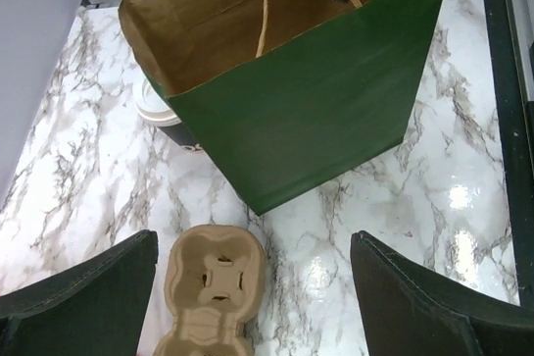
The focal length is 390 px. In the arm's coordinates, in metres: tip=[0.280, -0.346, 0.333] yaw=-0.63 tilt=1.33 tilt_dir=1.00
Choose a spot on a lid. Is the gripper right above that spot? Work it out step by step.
Lid: at (154, 109)
Spot straight below the gripper: (327, 328)
Gap right in the picture ≈ -0.174 m
Gap up in the picture ≈ 0.232 m
Picture right, in the arm's axes = (cos(yaw), sin(yaw)) = (cos(-0.63), sin(-0.63)) = (0.808, -0.589)
Picture up, in the arm's axes = (-sin(yaw), cos(yaw)) = (0.589, 0.808)
Move = gap right × picture right + gap up × picture up = -0.174 × (0.808, -0.589) + 0.232 × (0.589, 0.808) = (-0.004, 0.290) m
Target = tip + move = (0.280, -0.346) + (-0.004, 0.290) = (0.276, -0.056) m
Length of the move = √((-0.004)² + 0.290²) = 0.290 m
Lined up (within 0.02 m)? 0.290 ≥ 0.02, so no
